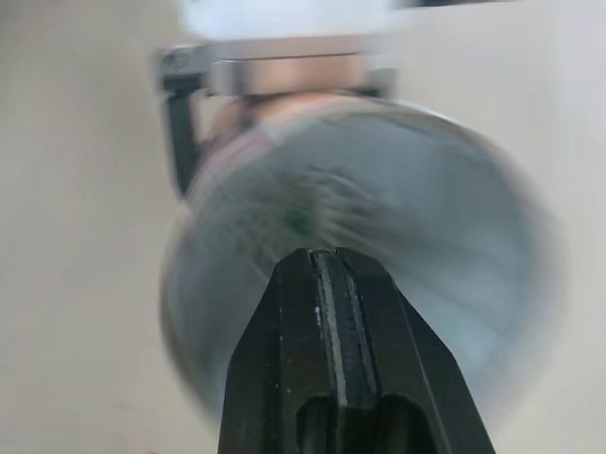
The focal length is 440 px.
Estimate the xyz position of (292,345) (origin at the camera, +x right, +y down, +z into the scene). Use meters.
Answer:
(-0.002, 0.017, 0.062)

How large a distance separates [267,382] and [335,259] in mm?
28

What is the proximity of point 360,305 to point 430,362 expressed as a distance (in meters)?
0.013

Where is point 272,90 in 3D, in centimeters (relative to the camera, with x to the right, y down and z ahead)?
(-0.7, -3.2, 10.4)

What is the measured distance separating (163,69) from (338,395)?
13.5cm

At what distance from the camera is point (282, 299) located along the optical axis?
0.070 metres

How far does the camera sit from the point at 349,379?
0.060 meters

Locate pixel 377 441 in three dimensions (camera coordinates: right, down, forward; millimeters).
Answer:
(10, 29, 60)

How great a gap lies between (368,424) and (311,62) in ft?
0.259

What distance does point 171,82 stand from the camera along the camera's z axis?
155mm

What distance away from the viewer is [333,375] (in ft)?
0.195

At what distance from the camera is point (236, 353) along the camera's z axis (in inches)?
2.54

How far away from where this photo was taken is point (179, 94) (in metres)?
0.157

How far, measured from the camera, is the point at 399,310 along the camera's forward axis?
0.070 metres

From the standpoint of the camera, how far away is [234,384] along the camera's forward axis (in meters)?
0.061

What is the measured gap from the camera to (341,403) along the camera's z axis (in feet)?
0.187
